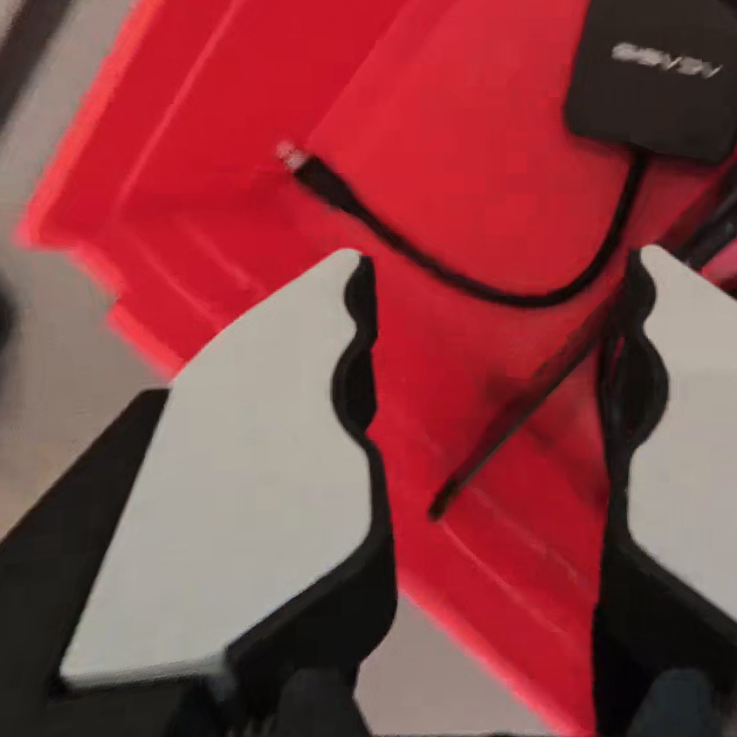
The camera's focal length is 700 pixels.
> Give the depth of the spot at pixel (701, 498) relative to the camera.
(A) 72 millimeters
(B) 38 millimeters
A
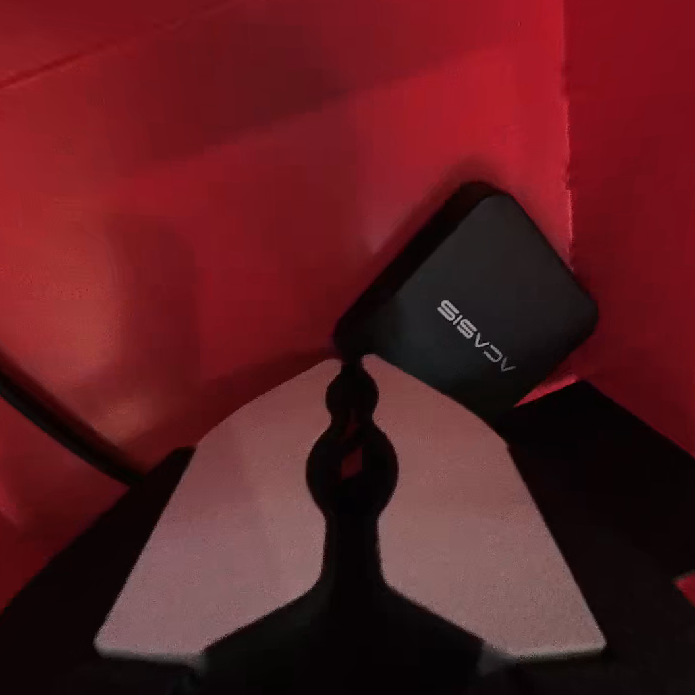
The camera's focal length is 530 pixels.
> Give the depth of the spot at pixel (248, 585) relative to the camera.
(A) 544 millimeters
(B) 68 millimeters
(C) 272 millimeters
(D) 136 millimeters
B
